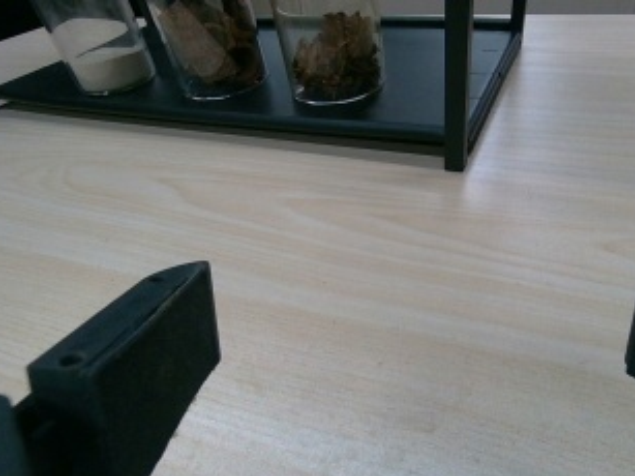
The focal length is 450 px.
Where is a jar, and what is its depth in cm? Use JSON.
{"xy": [327, 27], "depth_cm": 25.8}
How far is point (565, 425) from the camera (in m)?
0.129
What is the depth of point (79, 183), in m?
0.260
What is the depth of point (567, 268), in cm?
17.5
